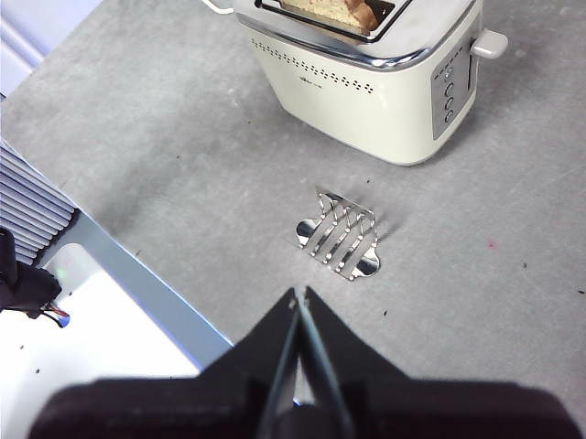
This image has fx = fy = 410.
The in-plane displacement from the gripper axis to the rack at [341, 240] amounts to 48 mm to the right and 129 mm down.
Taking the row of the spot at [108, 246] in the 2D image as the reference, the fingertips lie below it.
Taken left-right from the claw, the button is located 146 mm to the right.
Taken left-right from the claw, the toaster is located 58 mm to the right.
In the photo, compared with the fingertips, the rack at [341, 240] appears higher.
